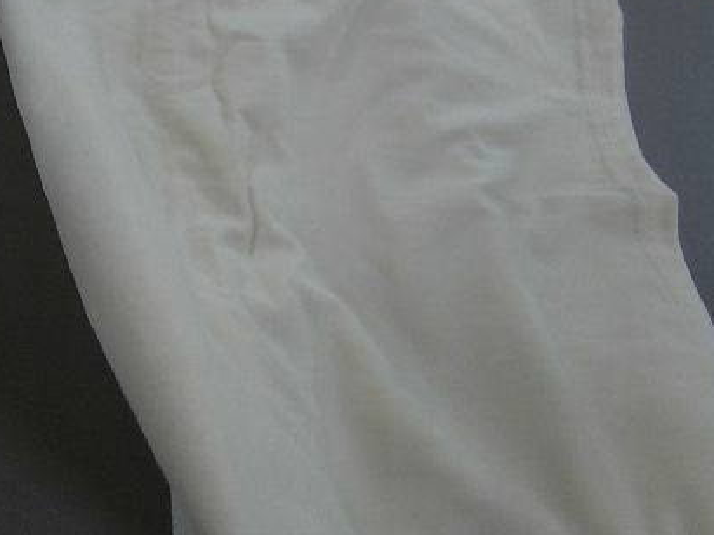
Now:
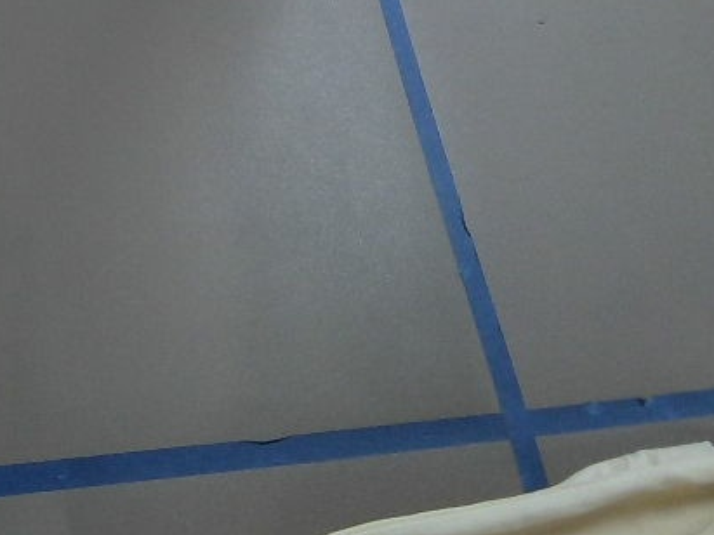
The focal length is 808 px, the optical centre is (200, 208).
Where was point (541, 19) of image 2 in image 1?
out of view
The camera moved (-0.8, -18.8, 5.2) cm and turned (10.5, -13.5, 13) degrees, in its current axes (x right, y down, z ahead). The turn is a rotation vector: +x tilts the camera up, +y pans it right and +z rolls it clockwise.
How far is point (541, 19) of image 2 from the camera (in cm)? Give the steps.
In image 1: out of view, so can't triangulate
Depth by eye ~ 39.3 cm
